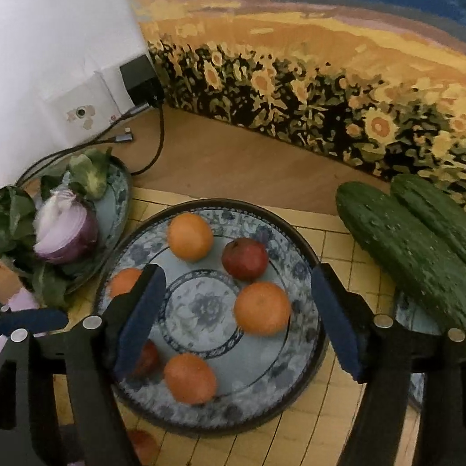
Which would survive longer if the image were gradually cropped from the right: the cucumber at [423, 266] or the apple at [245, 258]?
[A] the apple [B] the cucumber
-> A
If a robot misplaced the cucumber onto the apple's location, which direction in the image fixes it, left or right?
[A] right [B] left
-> A
